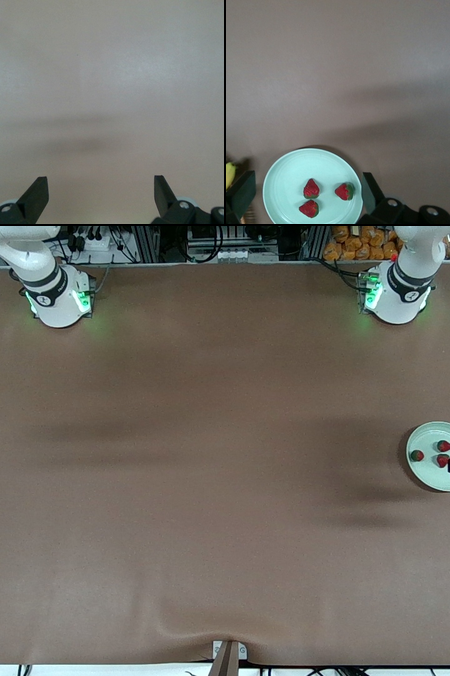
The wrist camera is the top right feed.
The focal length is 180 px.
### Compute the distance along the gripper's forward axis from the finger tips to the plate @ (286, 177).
204 mm from the fingertips.

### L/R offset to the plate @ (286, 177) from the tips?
Close to 60 mm to the left.

